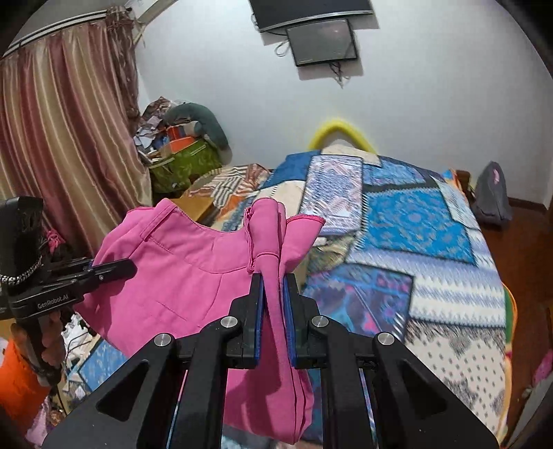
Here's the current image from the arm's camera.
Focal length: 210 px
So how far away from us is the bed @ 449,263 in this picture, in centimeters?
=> about 27.6 cm
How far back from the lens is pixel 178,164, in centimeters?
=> about 143.2 cm
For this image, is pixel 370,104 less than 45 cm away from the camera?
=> no
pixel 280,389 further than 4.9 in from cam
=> no
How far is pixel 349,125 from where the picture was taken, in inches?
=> about 49.3 in
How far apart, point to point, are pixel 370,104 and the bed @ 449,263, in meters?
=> about 1.238 m
